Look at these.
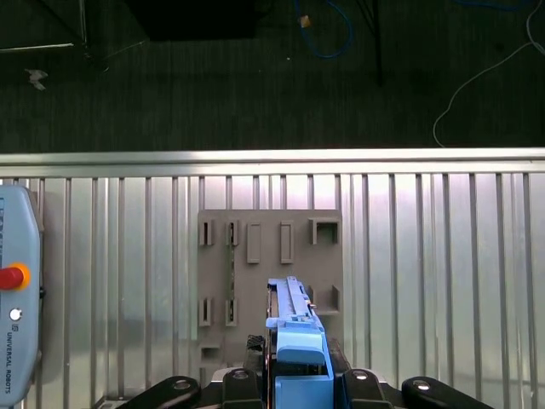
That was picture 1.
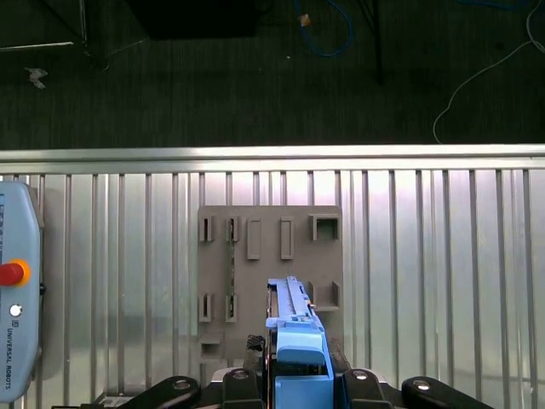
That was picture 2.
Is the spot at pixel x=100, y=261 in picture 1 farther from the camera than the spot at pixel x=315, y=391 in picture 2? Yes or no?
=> yes
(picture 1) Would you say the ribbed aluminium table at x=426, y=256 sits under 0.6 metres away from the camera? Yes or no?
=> yes
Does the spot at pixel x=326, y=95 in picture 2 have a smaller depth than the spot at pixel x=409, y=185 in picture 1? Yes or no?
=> no
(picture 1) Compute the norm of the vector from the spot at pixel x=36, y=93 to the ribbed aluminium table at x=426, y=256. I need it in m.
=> 1.532 metres
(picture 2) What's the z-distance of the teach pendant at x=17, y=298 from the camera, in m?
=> 0.442 metres
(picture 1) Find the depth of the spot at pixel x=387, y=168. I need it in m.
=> 0.493 metres
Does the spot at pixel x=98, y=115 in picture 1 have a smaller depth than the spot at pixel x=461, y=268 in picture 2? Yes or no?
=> no
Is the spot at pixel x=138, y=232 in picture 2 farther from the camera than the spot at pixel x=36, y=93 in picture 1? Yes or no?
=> no
